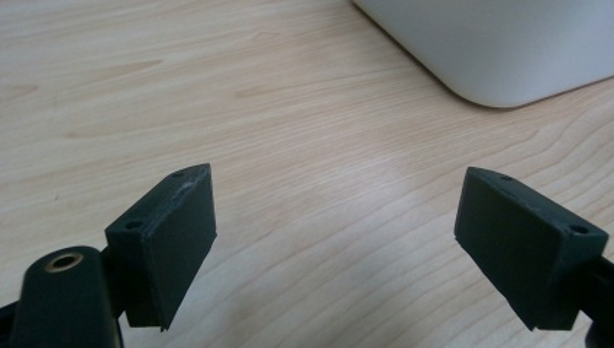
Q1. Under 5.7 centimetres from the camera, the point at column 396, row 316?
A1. no

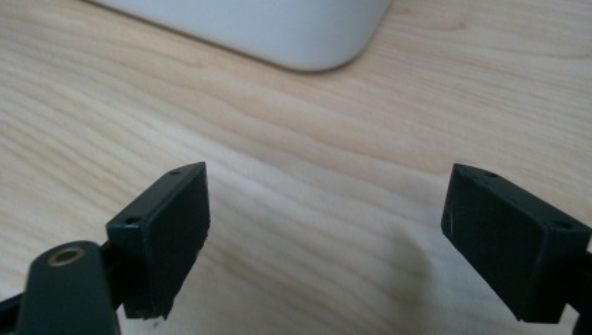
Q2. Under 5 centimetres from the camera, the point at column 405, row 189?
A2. no

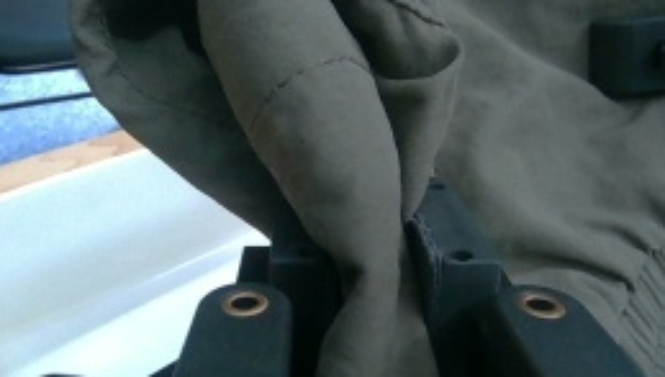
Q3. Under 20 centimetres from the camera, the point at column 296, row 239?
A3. yes

